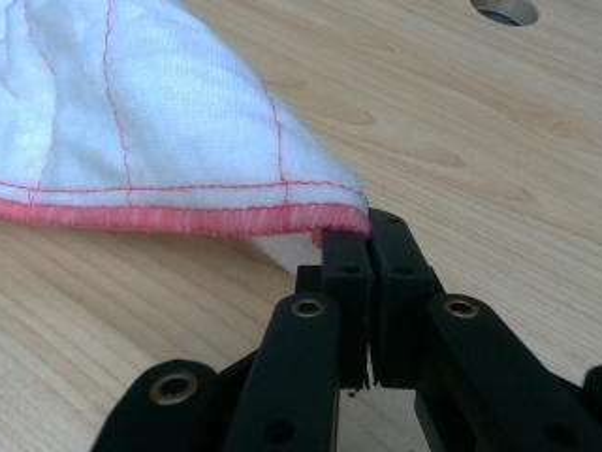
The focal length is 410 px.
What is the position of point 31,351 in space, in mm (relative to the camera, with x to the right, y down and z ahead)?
(-89, 41, 138)

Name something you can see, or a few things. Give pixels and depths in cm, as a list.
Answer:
- cloth [110, 121]: 14.0 cm

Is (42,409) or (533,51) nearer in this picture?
(42,409)

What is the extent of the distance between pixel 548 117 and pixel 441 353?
210 mm

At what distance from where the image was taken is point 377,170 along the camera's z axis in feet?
0.625

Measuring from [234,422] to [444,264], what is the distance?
134mm

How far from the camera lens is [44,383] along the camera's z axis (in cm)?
13.3

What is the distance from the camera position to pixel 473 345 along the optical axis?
0.061m

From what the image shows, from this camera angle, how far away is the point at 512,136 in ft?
0.689

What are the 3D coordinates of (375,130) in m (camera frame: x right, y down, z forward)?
(0.038, -0.048, 0.205)

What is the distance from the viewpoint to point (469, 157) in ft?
0.654

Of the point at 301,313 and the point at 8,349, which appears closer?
the point at 301,313

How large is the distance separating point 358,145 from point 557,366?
0.407 ft

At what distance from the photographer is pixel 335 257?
0.086 meters

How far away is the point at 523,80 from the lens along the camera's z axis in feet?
0.781

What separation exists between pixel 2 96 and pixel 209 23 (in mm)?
118

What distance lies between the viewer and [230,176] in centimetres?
10.7

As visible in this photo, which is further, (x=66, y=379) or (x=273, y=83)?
(x=273, y=83)
